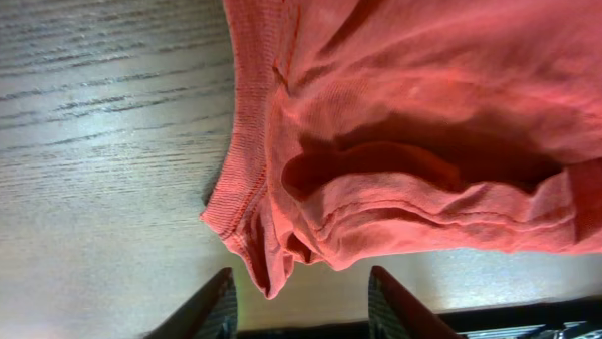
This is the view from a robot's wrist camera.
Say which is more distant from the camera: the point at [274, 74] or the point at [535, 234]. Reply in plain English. Looks like the point at [535, 234].
